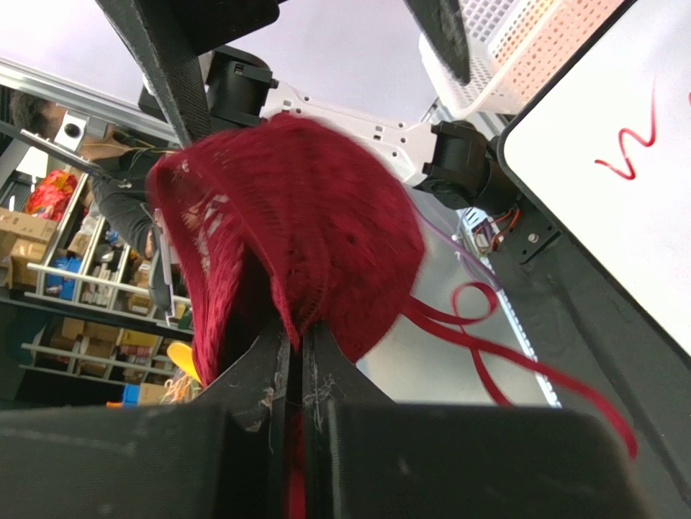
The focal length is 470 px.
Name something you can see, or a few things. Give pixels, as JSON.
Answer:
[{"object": "fabric", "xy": [292, 228]}]

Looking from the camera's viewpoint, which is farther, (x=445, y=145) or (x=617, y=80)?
(x=445, y=145)

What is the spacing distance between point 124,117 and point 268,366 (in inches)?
30.80

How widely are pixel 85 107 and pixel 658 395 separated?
82.8cm

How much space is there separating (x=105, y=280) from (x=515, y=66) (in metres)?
4.038

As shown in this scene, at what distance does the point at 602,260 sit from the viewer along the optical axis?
0.341m

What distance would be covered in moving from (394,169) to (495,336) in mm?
241

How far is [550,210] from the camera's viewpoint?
35.5 centimetres

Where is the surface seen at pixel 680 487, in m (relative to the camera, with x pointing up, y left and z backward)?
(-0.176, -0.257, -0.381)

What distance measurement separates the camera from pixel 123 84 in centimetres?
71.4

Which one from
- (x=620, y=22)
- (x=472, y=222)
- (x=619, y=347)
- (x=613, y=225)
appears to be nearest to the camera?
(x=620, y=22)

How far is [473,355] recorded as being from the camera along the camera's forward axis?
1.919 feet

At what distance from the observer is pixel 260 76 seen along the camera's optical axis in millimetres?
484

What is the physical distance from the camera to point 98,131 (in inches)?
29.66

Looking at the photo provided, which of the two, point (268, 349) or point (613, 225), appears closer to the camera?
point (268, 349)

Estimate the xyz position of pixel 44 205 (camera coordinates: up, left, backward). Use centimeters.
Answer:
(47.5, 266.3, -386.3)

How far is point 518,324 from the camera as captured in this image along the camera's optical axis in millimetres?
559

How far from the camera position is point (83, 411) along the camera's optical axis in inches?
1.26
